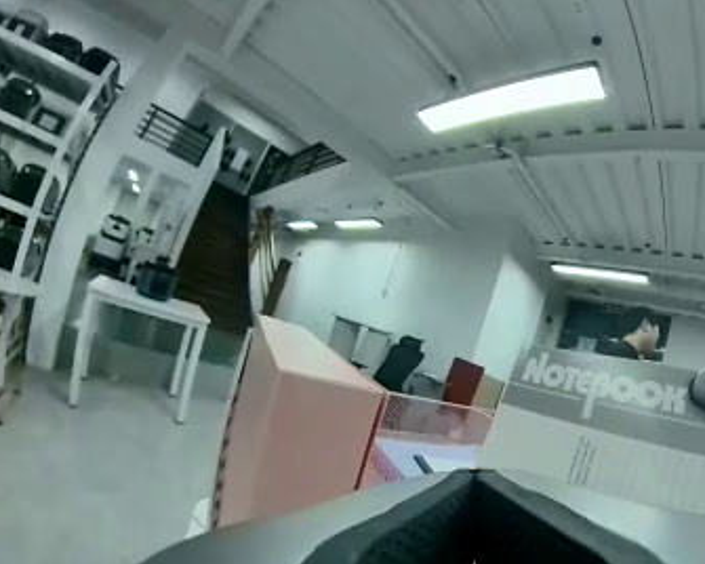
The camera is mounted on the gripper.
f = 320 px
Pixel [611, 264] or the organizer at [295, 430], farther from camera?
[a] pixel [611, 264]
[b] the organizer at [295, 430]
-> a
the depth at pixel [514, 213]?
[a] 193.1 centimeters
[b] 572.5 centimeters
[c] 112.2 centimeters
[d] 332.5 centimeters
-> d
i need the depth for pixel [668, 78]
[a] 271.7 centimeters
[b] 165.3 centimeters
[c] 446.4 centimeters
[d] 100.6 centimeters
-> d
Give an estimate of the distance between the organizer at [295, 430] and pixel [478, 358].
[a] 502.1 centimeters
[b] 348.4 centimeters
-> b
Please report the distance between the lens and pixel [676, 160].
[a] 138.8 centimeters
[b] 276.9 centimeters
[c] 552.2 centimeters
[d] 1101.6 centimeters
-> a
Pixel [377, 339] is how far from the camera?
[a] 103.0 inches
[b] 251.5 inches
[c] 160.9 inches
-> c
